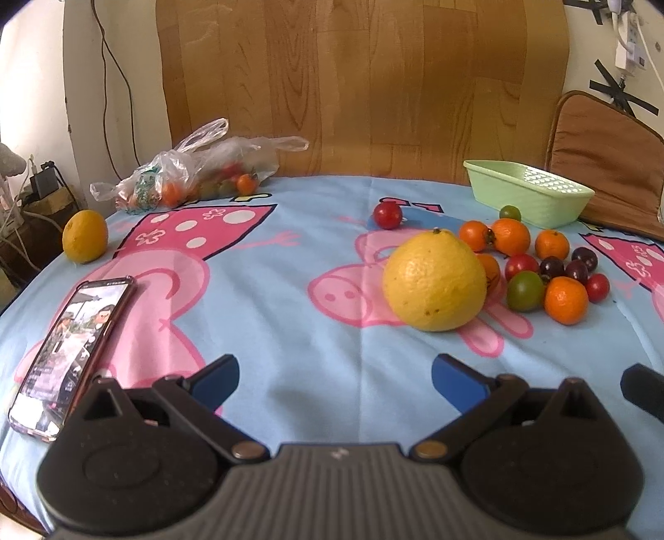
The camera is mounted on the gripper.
Compute the depth of the large yellow round citrus fruit located at x=434, y=281 in camera coordinates.
about 0.16 m
Compare the depth of pixel x=199, y=200 and pixel x=269, y=409. Which is farther?
pixel x=199, y=200
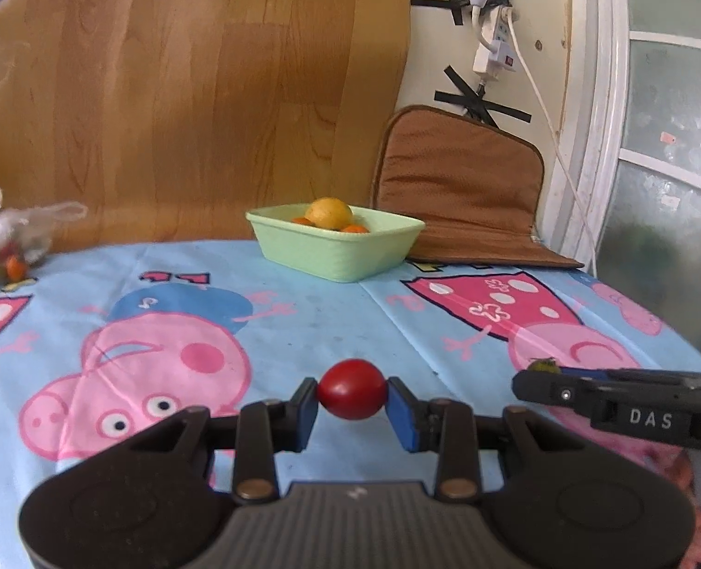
Compute the depth of the small red tomato located at x=352, y=388 in camera coordinates.
about 0.14 m
Compare the depth of the brown cushion located at x=459, y=187 and the pale green bowl located at x=339, y=259. Which is farther?
the brown cushion
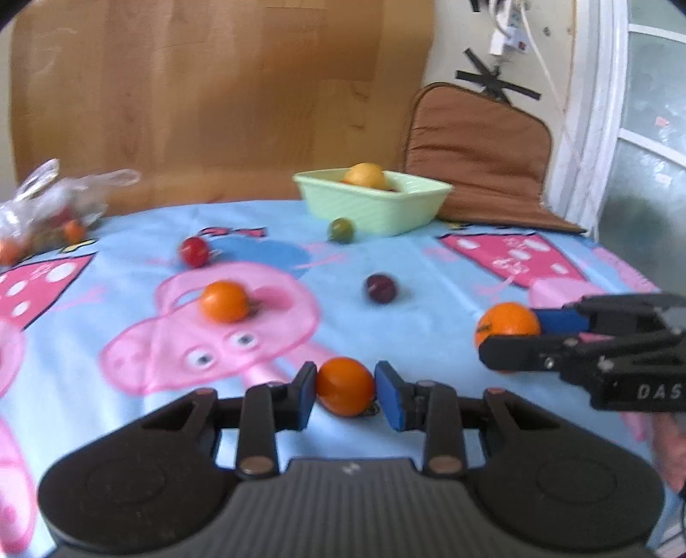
Compute the depth of the red tomato located at x=195, y=252 in camera coordinates.
about 0.26 m
Compare the depth of the pale green tub located at x=373, y=206 and pixel x=271, y=314. Which is farther?
the pale green tub located at x=373, y=206
